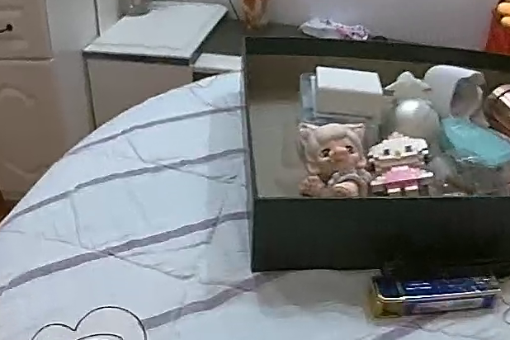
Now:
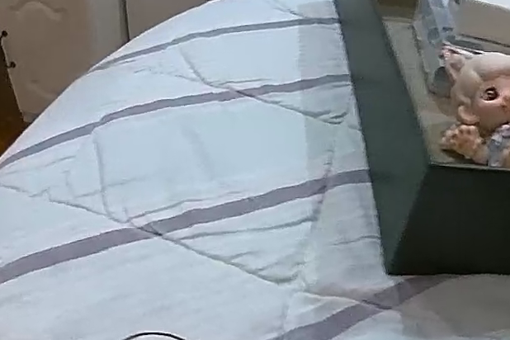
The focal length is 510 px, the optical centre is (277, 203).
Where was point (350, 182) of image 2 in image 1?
[233, 219]
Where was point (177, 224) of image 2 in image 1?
[122, 248]
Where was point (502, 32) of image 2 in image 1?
[348, 106]
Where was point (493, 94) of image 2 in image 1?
[326, 153]
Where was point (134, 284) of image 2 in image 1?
[96, 282]
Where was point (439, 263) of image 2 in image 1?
[282, 262]
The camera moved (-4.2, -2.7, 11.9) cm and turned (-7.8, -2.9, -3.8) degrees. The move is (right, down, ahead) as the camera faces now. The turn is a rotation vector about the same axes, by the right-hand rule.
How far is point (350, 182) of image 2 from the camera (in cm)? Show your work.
Same point in image 1: (233, 219)
Lens distortion: small
With the camera's turn undone = (233, 219) rotated by (7.8, 2.9, 3.8) degrees = (260, 147)
Disparity in x = 260 - 350 = -90 px
Pixels from centre = 260 - 277 = -17 px
Depth = (focal length × move right - pixels from centre × move ahead) / disparity = (510 × (-4.2) - (-17) × 11.9) / (-90) = (-2142 - (-202.3)) / (-90) = -1939.7 / (-90) = 21.6 cm
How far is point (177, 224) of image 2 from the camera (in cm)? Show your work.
Same point in image 1: (122, 248)
Lens distortion: too large to triangulate
Depth by eye ≈ 19.0 cm
